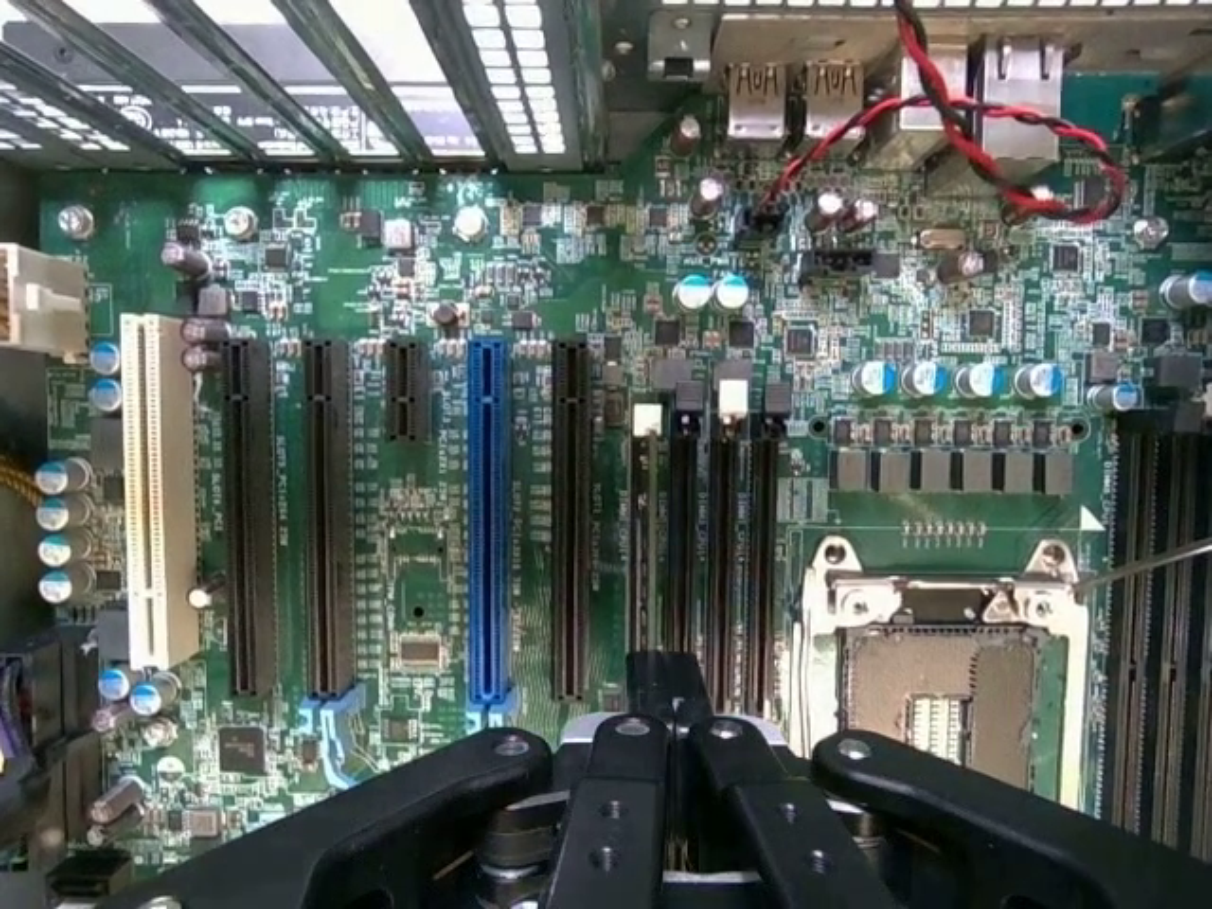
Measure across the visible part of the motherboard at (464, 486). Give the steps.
Real size ≈ 26.9 cm
Endpoints: (56, 513), (1116, 443)
Apparent size = √((1116 − 56)² + (513 − 443)²) = 1062 px
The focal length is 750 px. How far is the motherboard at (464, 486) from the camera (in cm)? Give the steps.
Distance from the camera = focal length × real size / apparent size = 750 × 26.9 / 1062 = 19.0 cm
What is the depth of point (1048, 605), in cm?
18.6
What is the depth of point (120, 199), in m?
0.187
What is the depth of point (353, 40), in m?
0.125
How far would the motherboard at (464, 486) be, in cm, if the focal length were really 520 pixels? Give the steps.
Distance from the camera = focal length × real size / apparent size = 520 × 26.9 / 1062 = 13.2 cm
